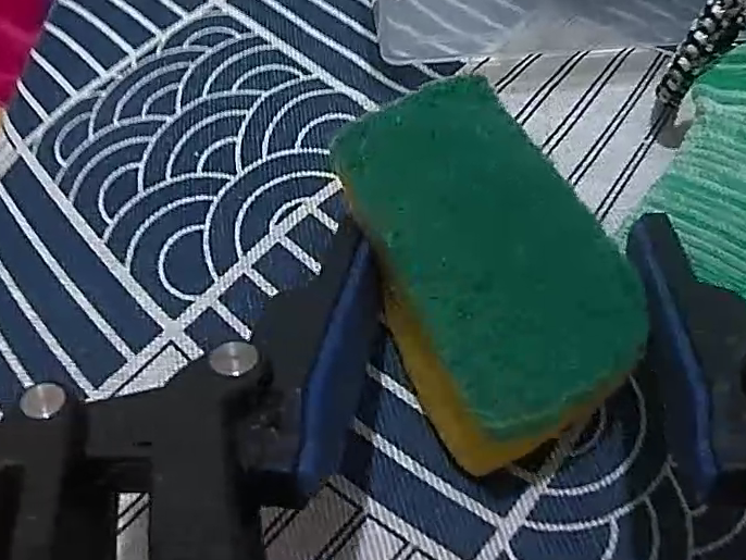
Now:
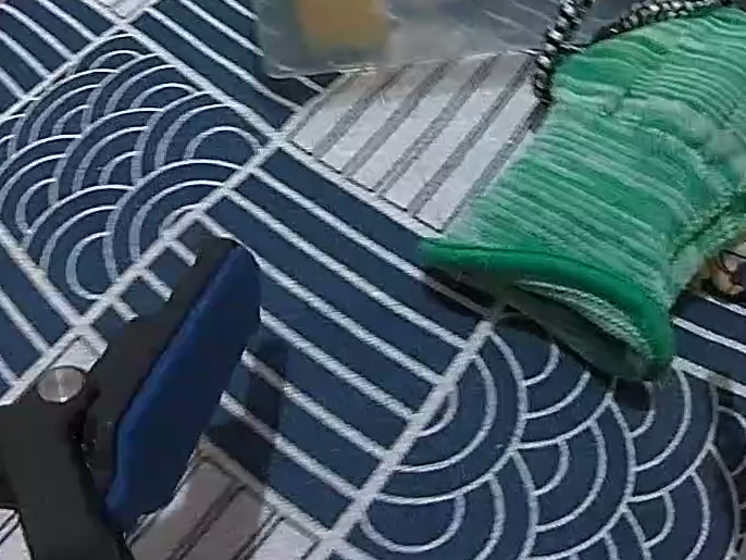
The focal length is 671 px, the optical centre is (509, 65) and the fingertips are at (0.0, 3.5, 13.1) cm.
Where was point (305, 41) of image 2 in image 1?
[426, 26]
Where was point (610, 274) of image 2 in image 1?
out of view
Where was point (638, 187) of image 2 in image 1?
out of view
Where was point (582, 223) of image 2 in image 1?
[738, 240]
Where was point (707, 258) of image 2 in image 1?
out of view
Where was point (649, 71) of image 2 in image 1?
out of view
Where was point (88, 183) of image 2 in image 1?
[181, 169]
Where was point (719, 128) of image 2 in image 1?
out of view
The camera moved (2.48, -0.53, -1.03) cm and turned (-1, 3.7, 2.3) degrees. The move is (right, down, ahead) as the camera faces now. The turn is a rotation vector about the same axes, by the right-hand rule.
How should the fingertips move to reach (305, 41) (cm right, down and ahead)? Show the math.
Match in image 1: (426, 26)
Lens distortion: too large to triangulate
Estimated depth ≈ 18.1 cm
Right of the camera ≈ -5.7 cm
Down from the camera ≈ -0.7 cm
Offset = (right, down, depth) - fingertips = (-5.7, -0.7, 18.1) - (0.0, 3.5, 13.1) = (-5.7, -4.2, 5.0) cm
Would closing now pinch that exact spot? no
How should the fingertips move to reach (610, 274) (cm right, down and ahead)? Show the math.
Match in image 1: out of view, so can't triangulate
Estimated depth ≈ 12.9 cm
Right of the camera ≈ 2.0 cm
Down from the camera ≈ 4.2 cm
Offset = (right, down, depth) - fingertips = (2.0, 4.2, 12.9) - (0.0, 3.5, 13.1) = (2.0, 0.7, -0.2) cm
Would closing now pinch that exact spot? maybe
